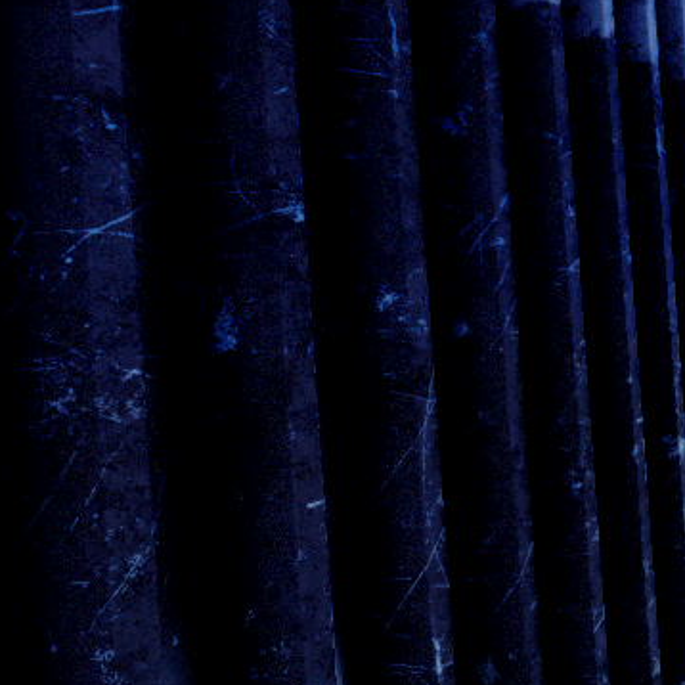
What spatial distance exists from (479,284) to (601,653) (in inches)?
66.3

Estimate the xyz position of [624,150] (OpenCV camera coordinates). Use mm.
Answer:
(1477, -1007, 3316)

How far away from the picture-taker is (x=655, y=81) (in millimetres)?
3351

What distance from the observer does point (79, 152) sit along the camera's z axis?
131 cm

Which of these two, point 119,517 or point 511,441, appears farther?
point 511,441

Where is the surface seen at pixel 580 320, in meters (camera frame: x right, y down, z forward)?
(1.01, -0.09, 2.68)

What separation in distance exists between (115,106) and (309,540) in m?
1.18

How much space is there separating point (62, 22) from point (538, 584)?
8.44ft

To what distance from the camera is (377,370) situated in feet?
6.43

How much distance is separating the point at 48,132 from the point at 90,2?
1.01ft

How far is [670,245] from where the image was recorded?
3355mm

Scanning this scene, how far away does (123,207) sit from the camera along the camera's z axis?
1.36m

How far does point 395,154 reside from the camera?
1978mm

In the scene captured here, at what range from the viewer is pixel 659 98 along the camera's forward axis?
3.37 metres

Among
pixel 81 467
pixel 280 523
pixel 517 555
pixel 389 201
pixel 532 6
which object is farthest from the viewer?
pixel 532 6

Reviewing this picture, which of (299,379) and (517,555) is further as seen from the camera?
(517,555)

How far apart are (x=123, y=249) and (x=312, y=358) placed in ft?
1.92

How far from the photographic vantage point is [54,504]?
4.23 ft

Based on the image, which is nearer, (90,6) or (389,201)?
(90,6)

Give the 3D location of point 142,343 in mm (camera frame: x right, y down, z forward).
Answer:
(-460, 4, 1382)

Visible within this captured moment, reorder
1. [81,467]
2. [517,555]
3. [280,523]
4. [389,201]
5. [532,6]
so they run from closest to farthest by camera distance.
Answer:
[81,467], [280,523], [389,201], [517,555], [532,6]

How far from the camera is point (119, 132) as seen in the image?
4.49 feet

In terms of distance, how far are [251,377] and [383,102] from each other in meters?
1.00
